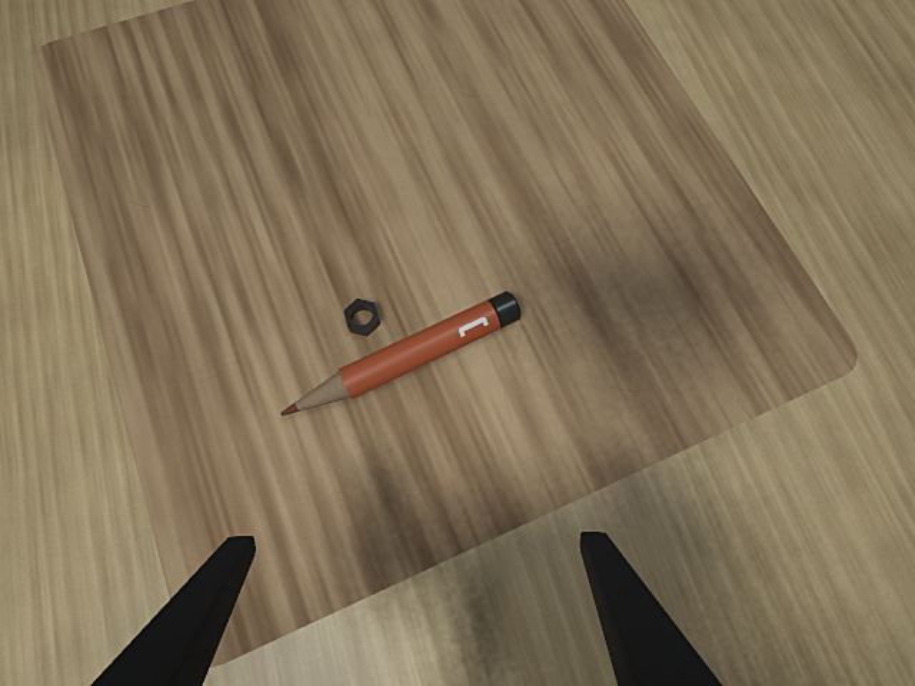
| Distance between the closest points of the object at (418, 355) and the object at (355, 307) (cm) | 1.0 |
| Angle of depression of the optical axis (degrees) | 73 |
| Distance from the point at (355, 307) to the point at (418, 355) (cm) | 3.5 |
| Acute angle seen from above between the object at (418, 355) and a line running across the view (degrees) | 27 |
